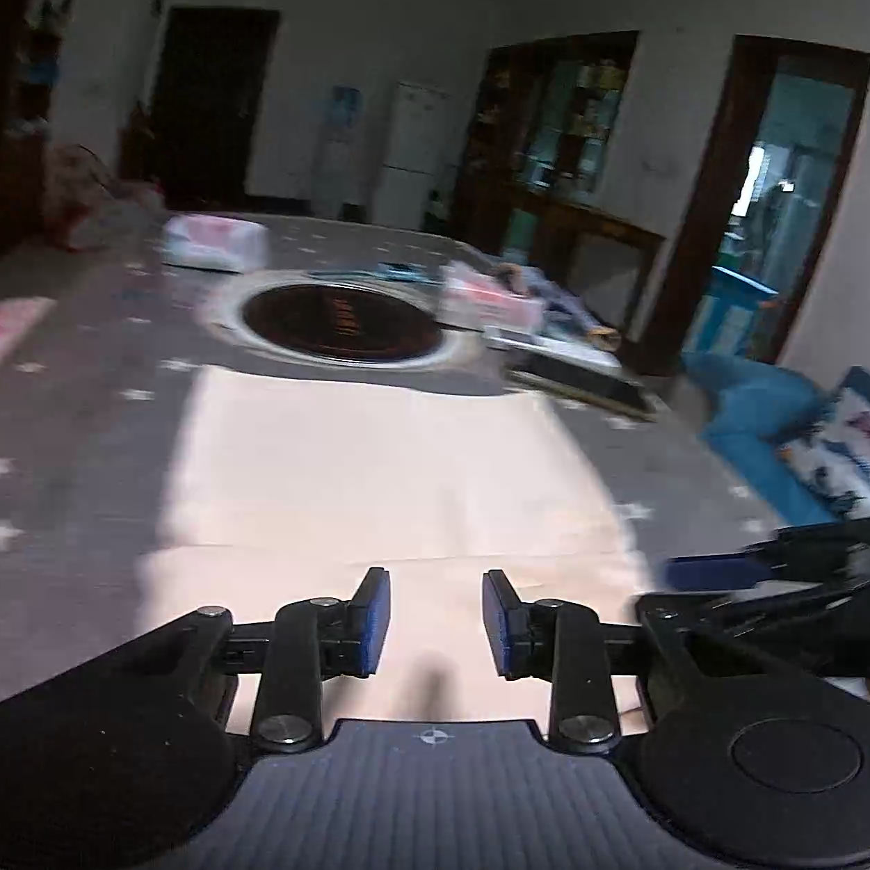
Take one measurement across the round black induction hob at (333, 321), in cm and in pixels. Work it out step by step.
True size ≈ 22.1 cm
Endpoints: (242, 312), (441, 333)
Size in the image = sqrt((441 - 242)^2 + (333 - 312)^2) = 200 px
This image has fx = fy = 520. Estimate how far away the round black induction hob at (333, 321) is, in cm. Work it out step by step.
Distance = focal length * true size / size in the image = 520 * 22.1 / 200 = 57.5 cm
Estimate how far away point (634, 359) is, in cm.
268.7
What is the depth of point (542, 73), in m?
3.609
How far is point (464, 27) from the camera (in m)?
3.669
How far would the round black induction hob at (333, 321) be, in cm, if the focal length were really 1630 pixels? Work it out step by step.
Distance = focal length * true size / size in the image = 1630 * 22.1 / 200 = 180.1 cm
